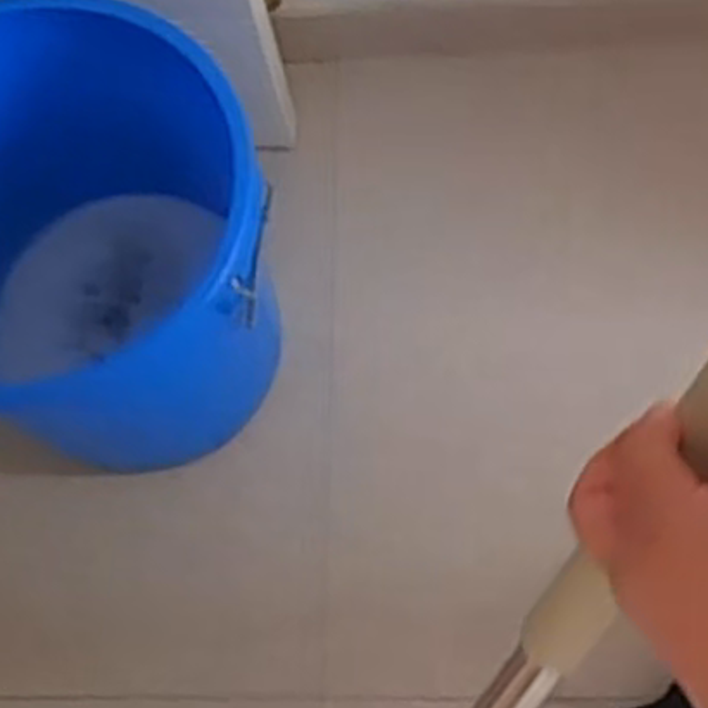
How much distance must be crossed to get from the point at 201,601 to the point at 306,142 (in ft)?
1.845

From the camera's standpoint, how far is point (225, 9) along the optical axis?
1312 mm

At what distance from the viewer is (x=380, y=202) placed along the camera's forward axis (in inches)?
58.73

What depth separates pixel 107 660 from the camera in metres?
1.300

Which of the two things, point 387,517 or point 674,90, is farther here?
point 674,90

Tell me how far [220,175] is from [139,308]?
173 mm

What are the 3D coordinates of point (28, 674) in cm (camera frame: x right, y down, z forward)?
(-35.4, 35.0, 130.5)

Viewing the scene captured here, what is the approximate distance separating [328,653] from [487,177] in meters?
0.624

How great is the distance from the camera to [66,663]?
4.279ft

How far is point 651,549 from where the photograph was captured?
37.2cm

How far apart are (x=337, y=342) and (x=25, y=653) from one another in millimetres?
488

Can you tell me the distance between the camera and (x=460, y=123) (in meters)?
1.514

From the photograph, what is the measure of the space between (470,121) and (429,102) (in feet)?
0.187

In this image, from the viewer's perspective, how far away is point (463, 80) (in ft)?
4.954

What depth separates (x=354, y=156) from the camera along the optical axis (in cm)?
149.0

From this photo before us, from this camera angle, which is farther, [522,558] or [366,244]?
[366,244]

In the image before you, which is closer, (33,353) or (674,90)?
(33,353)

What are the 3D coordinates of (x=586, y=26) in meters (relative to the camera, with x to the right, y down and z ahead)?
(0.284, -0.396, 1.481)

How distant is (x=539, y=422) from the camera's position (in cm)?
133.6

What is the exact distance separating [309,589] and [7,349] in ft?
1.353

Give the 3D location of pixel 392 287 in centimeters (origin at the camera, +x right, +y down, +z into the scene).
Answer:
(4.8, -8.0, 147.1)
